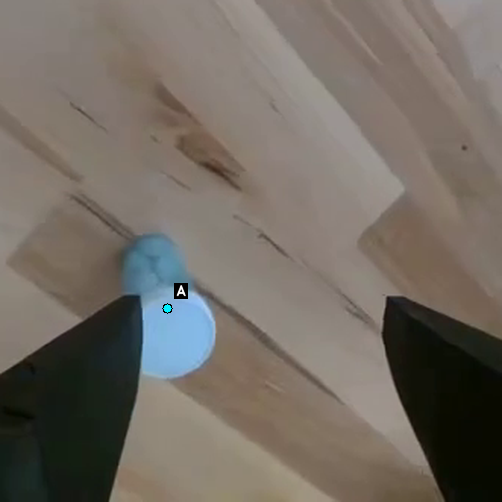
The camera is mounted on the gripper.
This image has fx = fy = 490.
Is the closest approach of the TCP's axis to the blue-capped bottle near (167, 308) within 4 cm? yes
